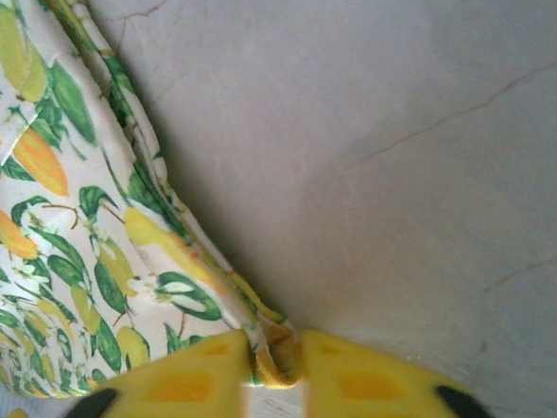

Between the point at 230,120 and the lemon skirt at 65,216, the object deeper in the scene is the lemon skirt at 65,216.
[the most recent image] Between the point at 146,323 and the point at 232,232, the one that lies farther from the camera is the point at 146,323.
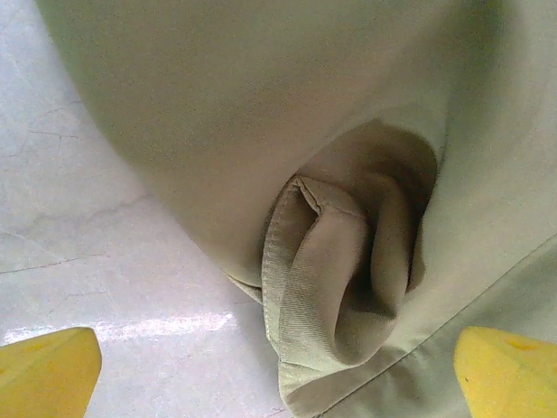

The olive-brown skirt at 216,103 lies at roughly 12.5 cm from the camera.
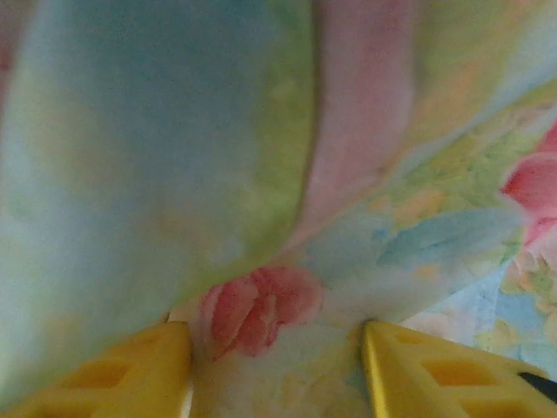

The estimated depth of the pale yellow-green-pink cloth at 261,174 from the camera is 7.4 cm.
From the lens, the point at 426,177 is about 9.0 cm away.
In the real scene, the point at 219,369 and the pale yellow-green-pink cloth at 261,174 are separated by 4.7 cm, point to point.
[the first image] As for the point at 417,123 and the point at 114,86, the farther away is the point at 114,86.
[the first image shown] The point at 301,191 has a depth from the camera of 7.1 cm.
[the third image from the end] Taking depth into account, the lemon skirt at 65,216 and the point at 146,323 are 4.2 cm apart.
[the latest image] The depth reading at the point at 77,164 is 6.7 cm.
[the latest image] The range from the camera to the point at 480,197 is 9.5 cm.
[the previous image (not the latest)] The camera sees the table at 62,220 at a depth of 12.2 cm.
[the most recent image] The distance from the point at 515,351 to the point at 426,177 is 6.0 cm.
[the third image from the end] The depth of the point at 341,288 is 7.7 cm.
